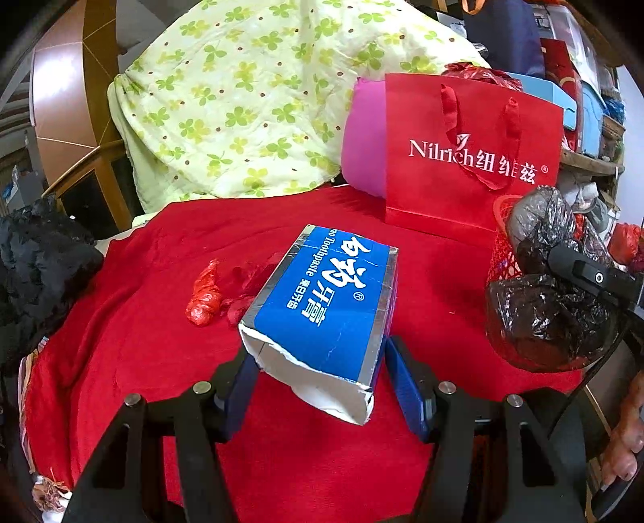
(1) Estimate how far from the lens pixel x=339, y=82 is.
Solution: 64.7 cm
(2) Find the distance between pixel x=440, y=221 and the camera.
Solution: 42.4 cm
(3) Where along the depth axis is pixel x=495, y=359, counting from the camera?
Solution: 24.1 cm
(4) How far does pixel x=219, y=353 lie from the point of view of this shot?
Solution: 31.8 cm
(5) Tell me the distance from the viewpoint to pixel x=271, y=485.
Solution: 17.5 cm
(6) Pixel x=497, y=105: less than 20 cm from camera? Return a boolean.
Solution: false
